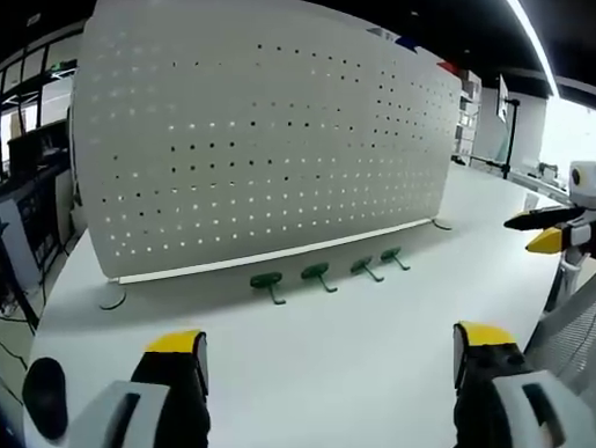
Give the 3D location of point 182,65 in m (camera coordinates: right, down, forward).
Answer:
(-0.143, -0.182, 0.220)

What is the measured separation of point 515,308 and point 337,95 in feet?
1.436

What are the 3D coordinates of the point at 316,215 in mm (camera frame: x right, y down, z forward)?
(30, -13, 395)

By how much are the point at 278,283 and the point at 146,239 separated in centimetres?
19.6

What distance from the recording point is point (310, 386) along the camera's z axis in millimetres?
194

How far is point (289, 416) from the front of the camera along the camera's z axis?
164 mm

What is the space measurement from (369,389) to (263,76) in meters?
0.370

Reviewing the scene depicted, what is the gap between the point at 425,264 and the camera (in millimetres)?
382

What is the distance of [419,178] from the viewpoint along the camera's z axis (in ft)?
1.552

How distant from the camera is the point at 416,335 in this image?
0.244 meters

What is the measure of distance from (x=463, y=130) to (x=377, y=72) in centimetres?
442.5

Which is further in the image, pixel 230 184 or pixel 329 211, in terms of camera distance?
pixel 329 211

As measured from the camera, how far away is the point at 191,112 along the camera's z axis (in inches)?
9.94

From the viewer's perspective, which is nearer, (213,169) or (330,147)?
(213,169)

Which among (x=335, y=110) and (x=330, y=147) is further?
(x=330, y=147)

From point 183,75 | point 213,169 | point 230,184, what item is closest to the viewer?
point 183,75

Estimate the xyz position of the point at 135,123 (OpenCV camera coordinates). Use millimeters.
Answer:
(-197, -115, 226)

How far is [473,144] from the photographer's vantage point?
12.894 ft

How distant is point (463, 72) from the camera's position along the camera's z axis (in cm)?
319.3

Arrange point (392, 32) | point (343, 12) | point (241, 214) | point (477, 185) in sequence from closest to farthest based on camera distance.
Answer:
point (241, 214) → point (477, 185) → point (343, 12) → point (392, 32)

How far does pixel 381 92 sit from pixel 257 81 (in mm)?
207

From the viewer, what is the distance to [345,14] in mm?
2331

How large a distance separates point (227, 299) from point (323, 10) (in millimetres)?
3404
